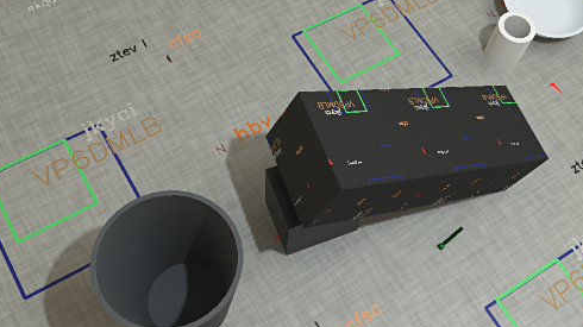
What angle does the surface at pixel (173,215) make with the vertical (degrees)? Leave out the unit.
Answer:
8
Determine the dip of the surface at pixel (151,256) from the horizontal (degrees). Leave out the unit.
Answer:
82
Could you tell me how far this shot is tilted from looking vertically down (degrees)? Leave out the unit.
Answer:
25
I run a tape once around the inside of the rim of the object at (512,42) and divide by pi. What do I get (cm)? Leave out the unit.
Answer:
2.2
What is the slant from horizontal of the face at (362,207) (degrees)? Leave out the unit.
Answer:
90
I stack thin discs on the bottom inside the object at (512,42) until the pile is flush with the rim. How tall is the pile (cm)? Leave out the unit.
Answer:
3.6
